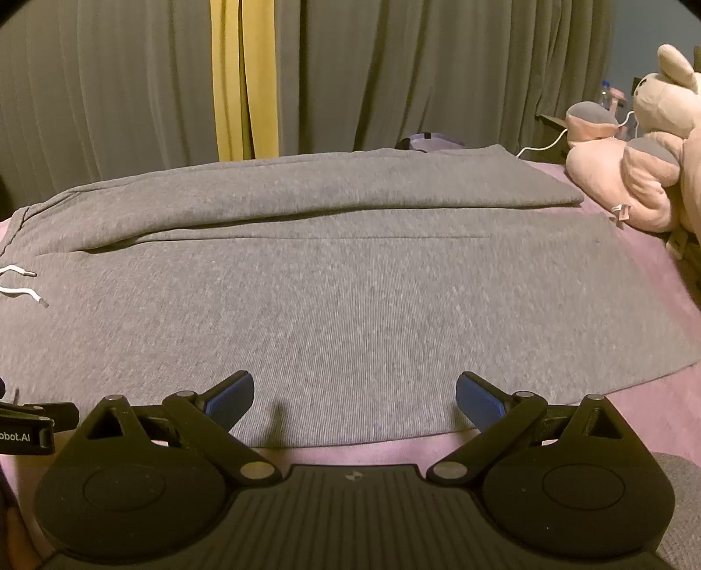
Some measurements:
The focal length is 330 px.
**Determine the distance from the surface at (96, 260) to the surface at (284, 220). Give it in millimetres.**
about 226 mm

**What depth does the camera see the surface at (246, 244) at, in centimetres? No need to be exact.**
about 32 cm

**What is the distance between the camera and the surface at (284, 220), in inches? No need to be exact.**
about 14 in

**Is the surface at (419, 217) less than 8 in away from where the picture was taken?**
no

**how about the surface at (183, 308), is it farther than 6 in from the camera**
yes

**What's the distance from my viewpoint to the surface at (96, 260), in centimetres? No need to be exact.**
about 28 cm

